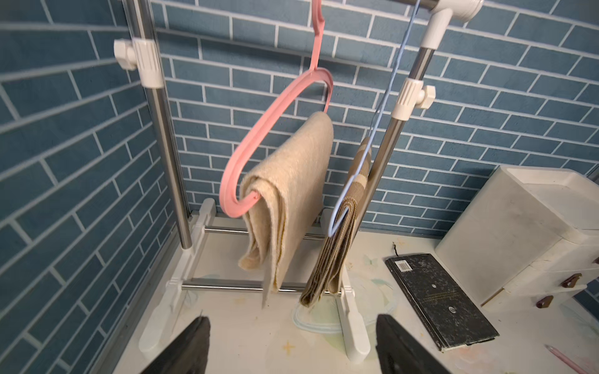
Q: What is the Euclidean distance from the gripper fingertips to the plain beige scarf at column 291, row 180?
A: 179 millimeters
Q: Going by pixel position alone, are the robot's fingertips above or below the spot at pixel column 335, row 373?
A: above
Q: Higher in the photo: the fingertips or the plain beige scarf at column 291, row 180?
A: the plain beige scarf at column 291, row 180
